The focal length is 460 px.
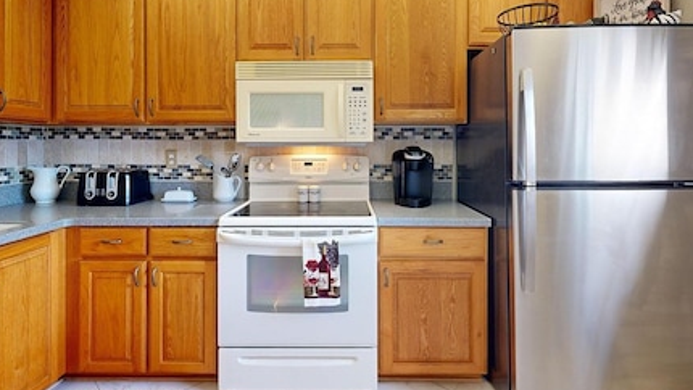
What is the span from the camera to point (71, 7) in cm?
250

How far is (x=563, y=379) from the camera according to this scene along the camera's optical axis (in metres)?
1.91

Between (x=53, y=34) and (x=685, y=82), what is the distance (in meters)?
3.04

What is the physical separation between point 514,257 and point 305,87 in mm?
1308

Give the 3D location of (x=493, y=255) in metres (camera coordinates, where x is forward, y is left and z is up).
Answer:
(2.16, -0.69, -0.28)

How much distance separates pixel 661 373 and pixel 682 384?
94 mm

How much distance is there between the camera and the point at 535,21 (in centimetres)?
249

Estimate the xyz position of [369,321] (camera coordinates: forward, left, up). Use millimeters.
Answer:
(2132, -108, -588)

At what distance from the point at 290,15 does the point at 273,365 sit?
1801mm

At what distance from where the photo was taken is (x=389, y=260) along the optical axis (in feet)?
7.19

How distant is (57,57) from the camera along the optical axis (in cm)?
250

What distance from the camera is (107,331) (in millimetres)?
2174

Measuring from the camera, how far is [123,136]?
2.82m

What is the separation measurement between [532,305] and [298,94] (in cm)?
150

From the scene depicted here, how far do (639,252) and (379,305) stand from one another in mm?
1112

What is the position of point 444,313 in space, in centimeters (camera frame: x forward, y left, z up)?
(219, -46, -56)

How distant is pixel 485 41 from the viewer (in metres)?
2.50

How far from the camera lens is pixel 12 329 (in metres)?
1.81

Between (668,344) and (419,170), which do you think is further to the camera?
(419,170)

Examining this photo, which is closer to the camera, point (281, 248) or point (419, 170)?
point (281, 248)
